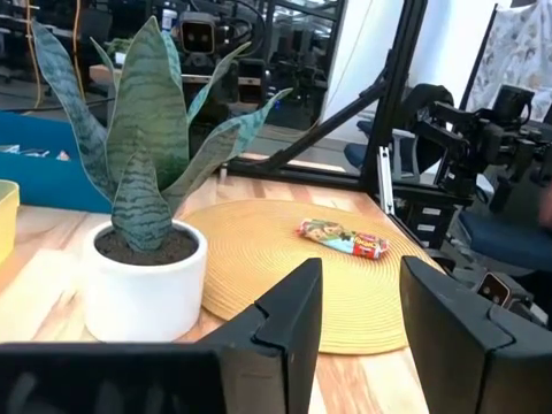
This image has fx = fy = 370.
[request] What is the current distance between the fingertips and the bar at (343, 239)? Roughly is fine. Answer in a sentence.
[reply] Distance is 43 cm.
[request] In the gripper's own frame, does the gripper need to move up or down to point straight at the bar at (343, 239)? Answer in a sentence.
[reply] Move the gripper down.
